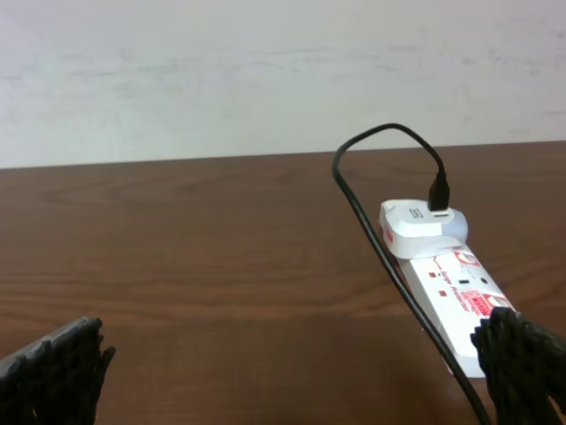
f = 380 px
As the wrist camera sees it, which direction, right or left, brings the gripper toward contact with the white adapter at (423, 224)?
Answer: Right.
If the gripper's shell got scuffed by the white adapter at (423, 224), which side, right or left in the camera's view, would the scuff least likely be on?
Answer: Left.
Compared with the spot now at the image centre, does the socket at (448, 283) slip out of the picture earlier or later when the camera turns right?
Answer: Later.
